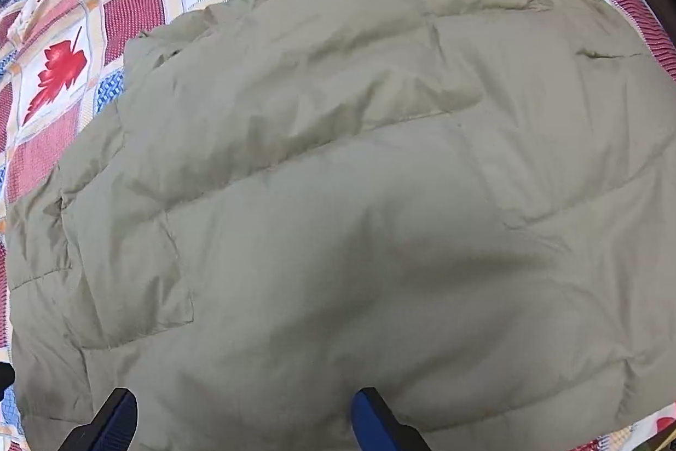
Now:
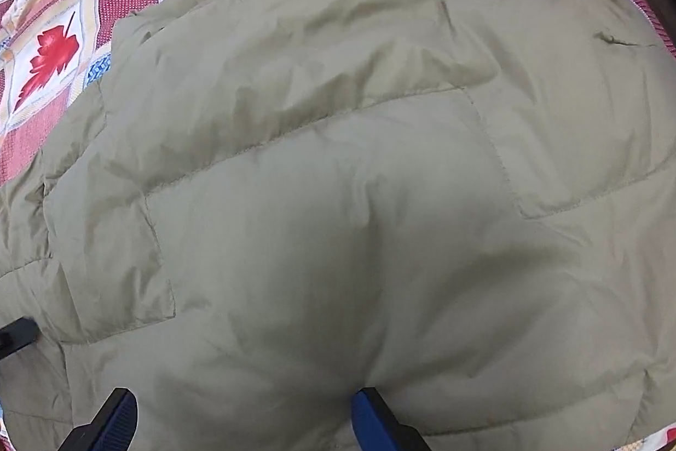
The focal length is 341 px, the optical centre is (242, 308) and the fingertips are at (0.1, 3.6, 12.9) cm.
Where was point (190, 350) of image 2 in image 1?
[206, 353]
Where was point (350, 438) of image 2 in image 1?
[350, 437]
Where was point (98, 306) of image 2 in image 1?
[121, 313]
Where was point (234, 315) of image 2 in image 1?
[245, 320]
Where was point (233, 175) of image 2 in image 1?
[246, 194]
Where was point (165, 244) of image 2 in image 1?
[185, 256]
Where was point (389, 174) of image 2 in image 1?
[385, 193]
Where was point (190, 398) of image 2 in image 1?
[204, 396]
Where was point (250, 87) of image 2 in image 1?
[261, 116]
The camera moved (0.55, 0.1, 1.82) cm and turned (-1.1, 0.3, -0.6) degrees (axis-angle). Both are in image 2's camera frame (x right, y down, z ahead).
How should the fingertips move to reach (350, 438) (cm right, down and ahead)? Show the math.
In image 1: (350, 437)
Lens distortion: too large to triangulate
Depth by eye ≈ 12.8 cm
Right of the camera ≈ 4.4 cm
Down from the camera ≈ 5.4 cm
Offset = (right, down, depth) − fingertips = (4.4, 5.4, 12.8) − (0.1, 3.6, 12.9) = (4.3, 1.8, -0.1) cm
Between the fingers? maybe
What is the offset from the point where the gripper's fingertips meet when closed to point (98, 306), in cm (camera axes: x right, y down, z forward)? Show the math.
In image 1: (121, 313)
Lens distortion: too large to triangulate
Depth by eye ≈ 17.2 cm
Right of the camera ≈ -7.7 cm
Down from the camera ≈ -0.1 cm
Offset = (right, down, depth) − fingertips = (-7.7, -0.1, 17.2) − (0.1, 3.6, 12.9) = (-7.8, -3.7, 4.3) cm
Between the fingers? no
